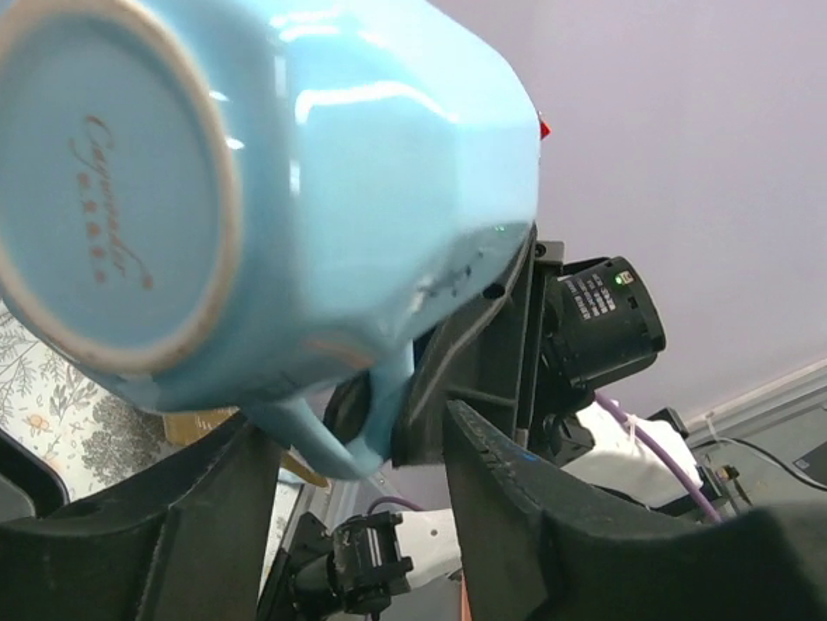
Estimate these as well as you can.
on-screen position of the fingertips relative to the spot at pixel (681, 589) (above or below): above
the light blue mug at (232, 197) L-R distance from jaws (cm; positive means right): -1.5
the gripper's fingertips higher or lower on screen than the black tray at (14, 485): higher
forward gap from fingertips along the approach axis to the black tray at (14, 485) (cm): 10.4
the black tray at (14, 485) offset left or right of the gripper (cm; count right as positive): -27.7
